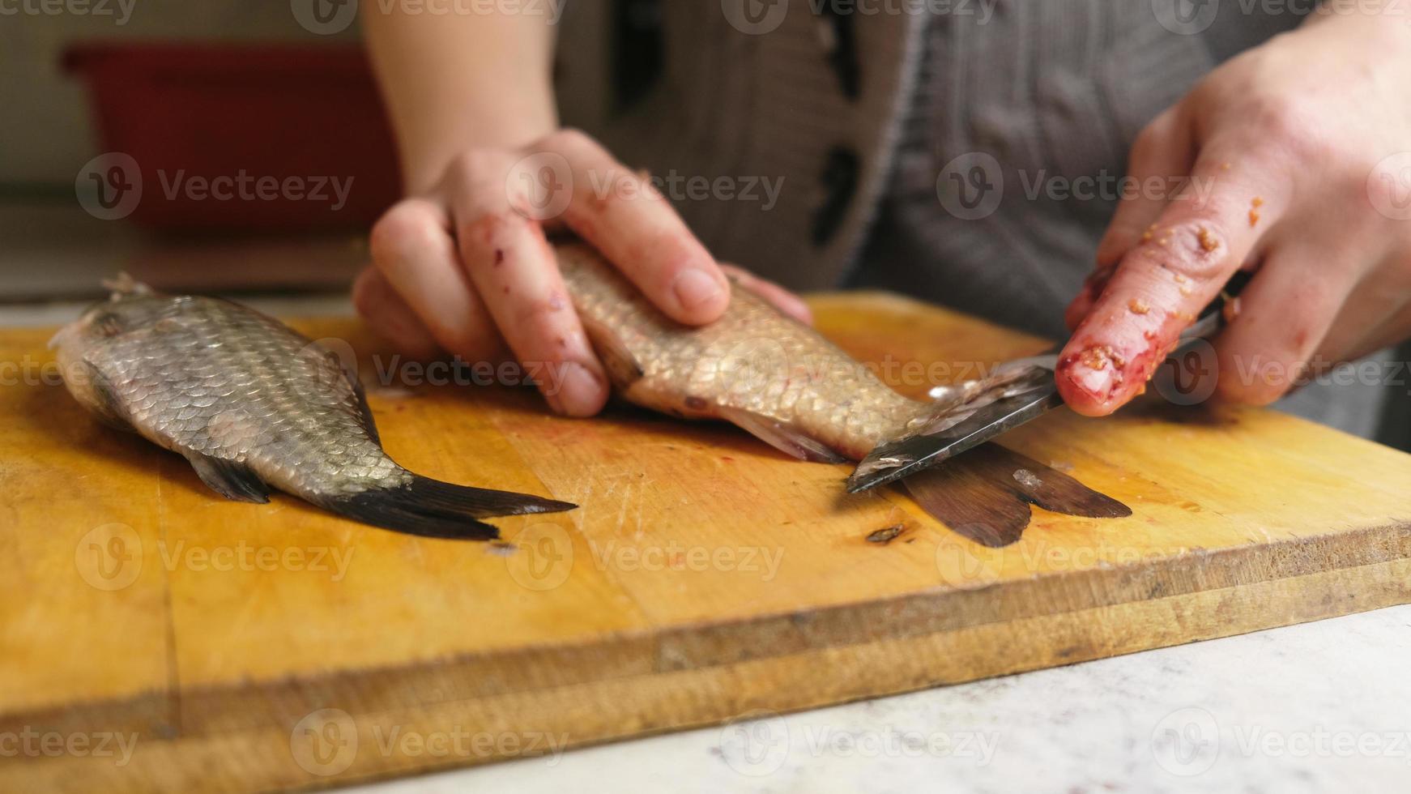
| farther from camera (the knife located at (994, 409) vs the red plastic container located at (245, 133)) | The red plastic container. |
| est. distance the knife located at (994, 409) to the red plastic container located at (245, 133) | 75.9 centimetres. |
